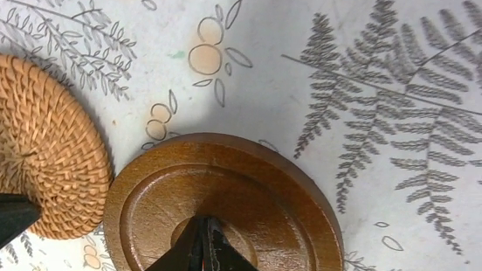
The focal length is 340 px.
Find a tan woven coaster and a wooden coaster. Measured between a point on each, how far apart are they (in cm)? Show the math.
Tan woven coaster: at (24, 138), depth ≈ 16.4 cm
Wooden coaster: at (277, 217), depth ≈ 13.2 cm
Gap across the image ≈ 12.0 cm
Depth gap = 16.4 − 13.2 = 3.2 cm
Total distance = √(gap across the image² + depth gap²) = √(12.0² + 3.2²) = 12.4 cm
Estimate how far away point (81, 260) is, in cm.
20.0
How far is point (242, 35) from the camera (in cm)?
11.7
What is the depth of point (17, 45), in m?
0.151
